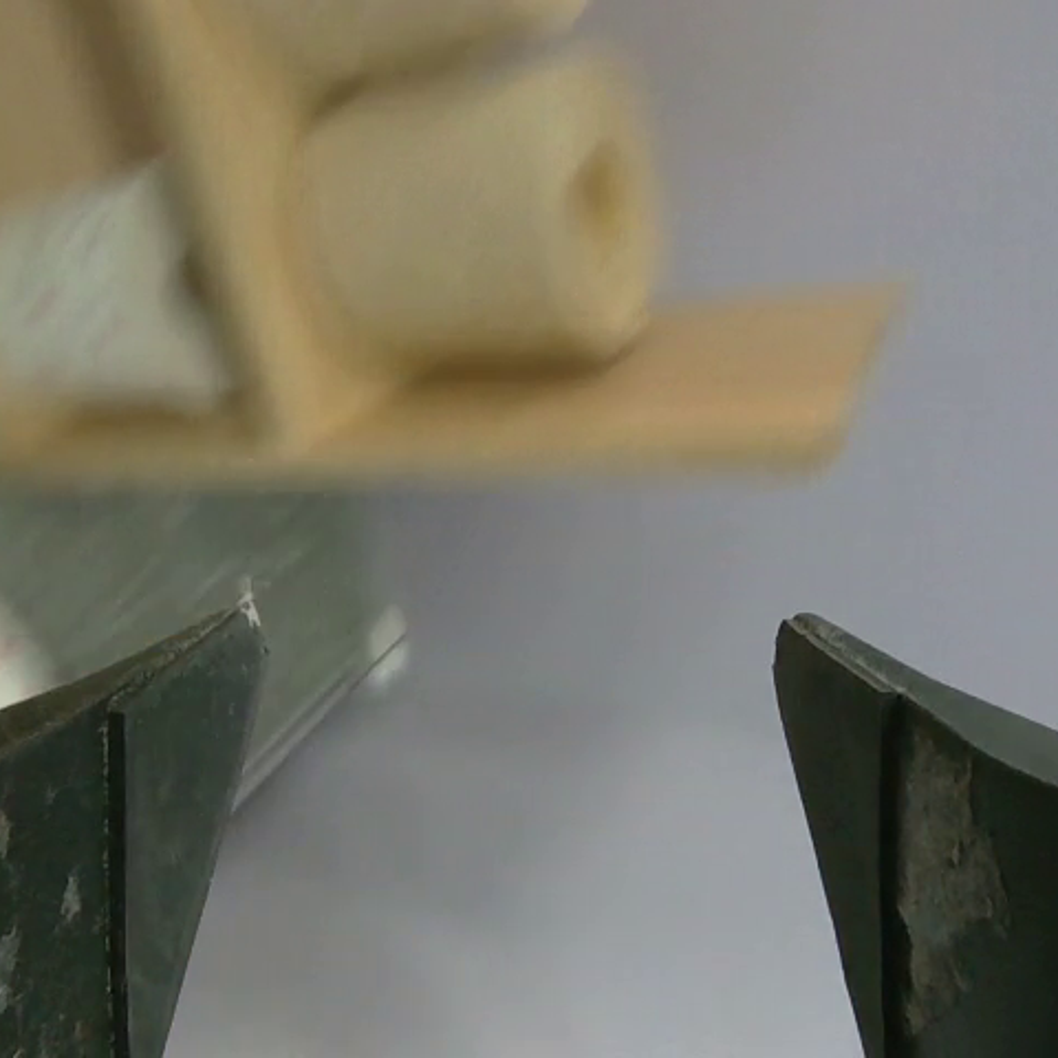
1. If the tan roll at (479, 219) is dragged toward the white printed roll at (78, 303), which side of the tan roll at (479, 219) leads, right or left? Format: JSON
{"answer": "left"}
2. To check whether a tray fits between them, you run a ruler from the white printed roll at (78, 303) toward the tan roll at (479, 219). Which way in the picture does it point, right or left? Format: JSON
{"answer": "right"}
